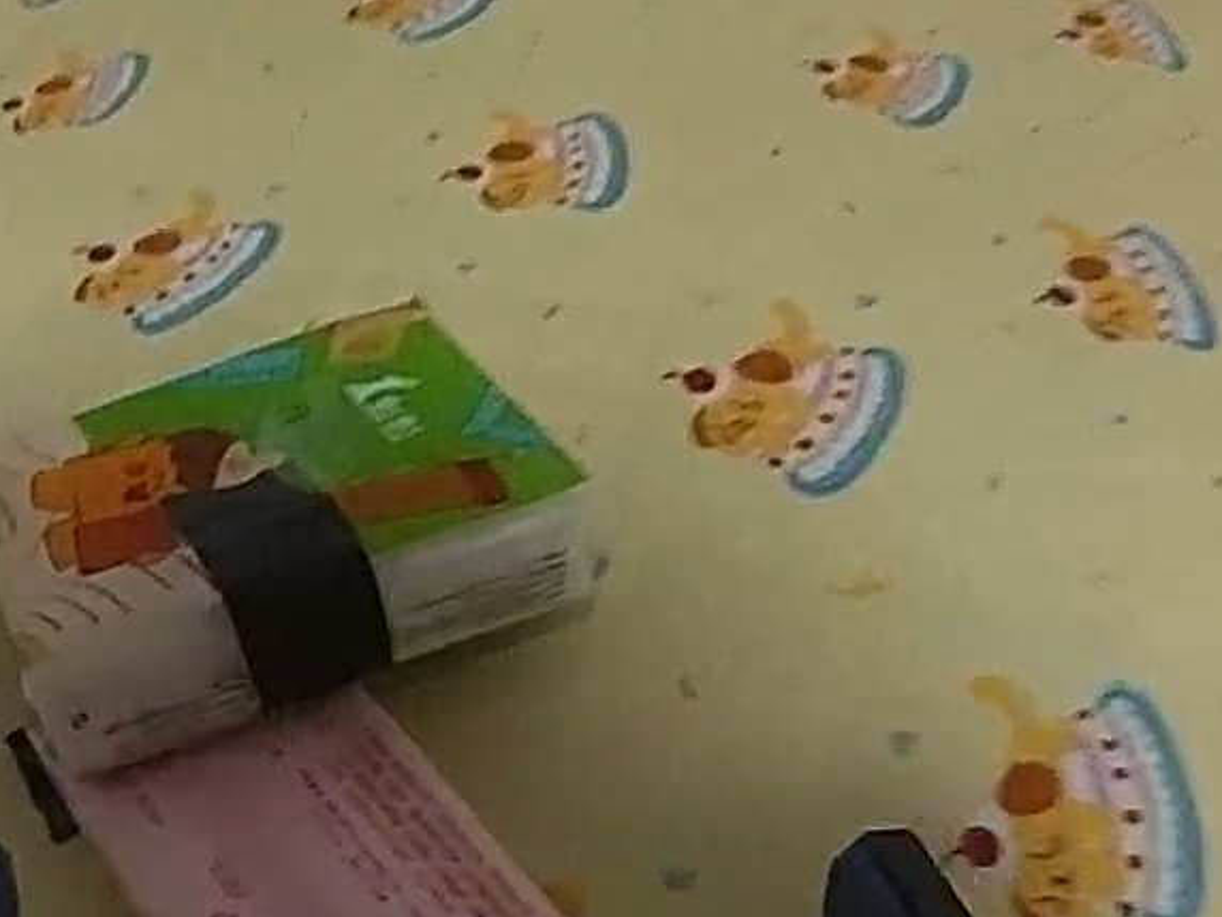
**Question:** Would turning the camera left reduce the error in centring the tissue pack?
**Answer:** yes

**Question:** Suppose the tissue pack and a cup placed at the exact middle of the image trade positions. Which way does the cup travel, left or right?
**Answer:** left

